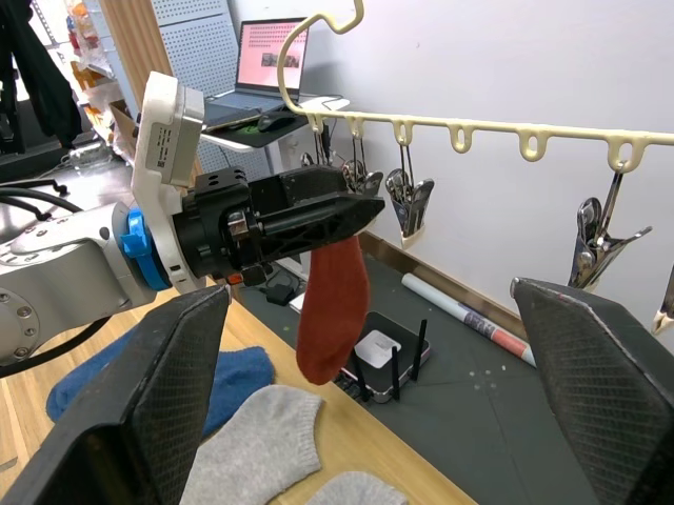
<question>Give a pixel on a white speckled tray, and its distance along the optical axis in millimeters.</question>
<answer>This image doesn't seem to have a white speckled tray in it.</answer>
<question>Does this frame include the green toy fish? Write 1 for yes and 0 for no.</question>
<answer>0</answer>
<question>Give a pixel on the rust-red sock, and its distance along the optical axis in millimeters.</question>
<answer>(333, 316), 315 millimetres</answer>
